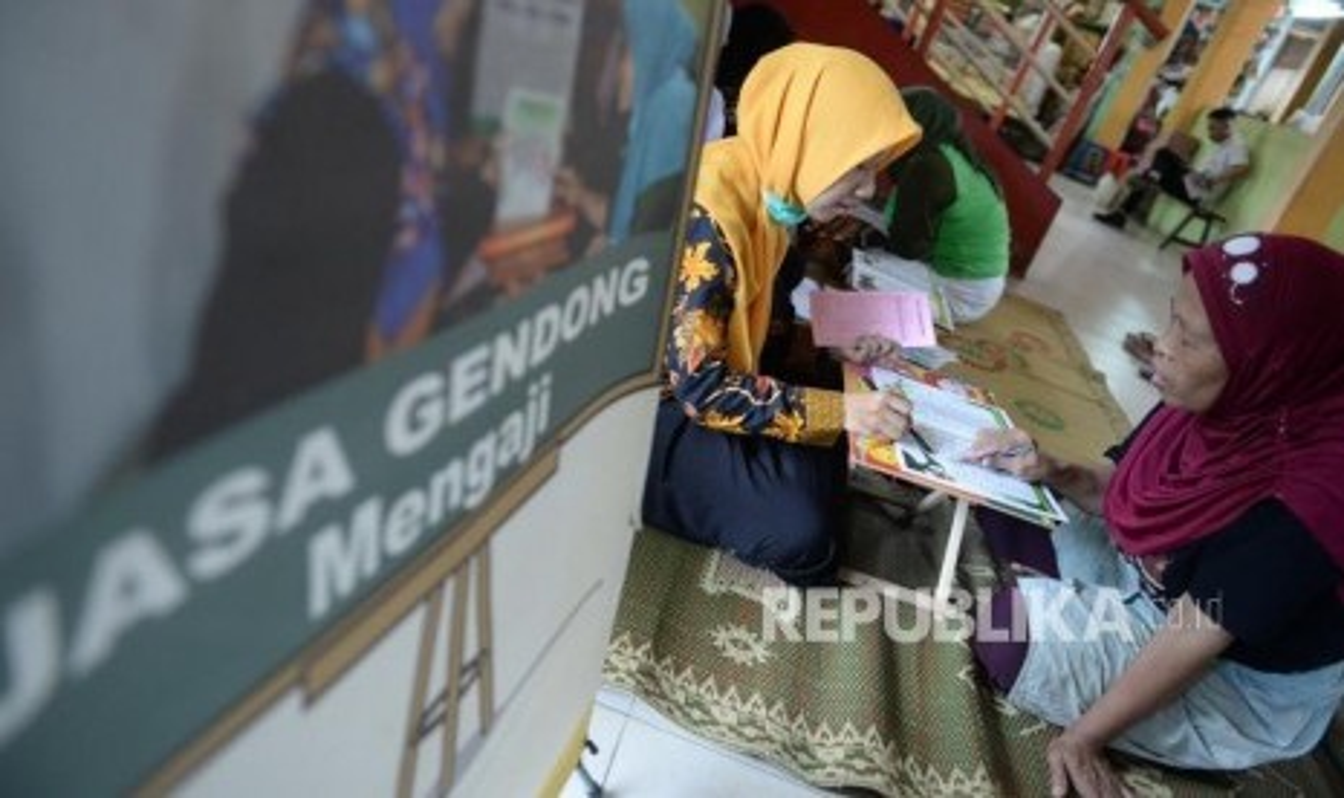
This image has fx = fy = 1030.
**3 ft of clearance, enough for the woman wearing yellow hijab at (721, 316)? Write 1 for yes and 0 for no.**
1

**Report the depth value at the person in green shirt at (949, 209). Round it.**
9 ft

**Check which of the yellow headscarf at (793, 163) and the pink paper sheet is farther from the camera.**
the pink paper sheet

